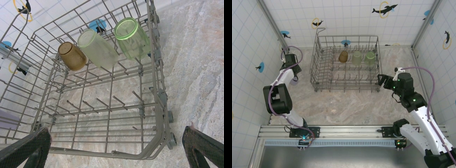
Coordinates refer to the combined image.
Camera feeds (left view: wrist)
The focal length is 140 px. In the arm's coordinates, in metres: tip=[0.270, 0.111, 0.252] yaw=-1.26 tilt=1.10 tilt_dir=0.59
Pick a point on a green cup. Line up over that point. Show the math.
Green cup: pixel (131, 35)
Where the gripper would land: (152, 150)
Offset right in the picture: about -0.019 m
Offset up in the picture: about 0.249 m
Picture right, in the arm's axes = (cos(yaw), sin(yaw)) = (cos(-1.26), sin(-1.26)) = (0.306, -0.952)
Picture up, in the arm's axes = (-sin(yaw), cos(yaw)) = (0.952, 0.306)
Move = offset right * picture right + offset up * picture up = -0.019 * (0.306, -0.952) + 0.249 * (0.952, 0.306) = (0.231, 0.094) m
Goal = tip + move = (0.270, 0.111) + (0.231, 0.094) = (0.501, 0.205) m
Distance to move = sqrt(0.231^2 + 0.094^2) = 0.249 m
Already lined up (within 0.02 m)? 0.249 >= 0.02, so no
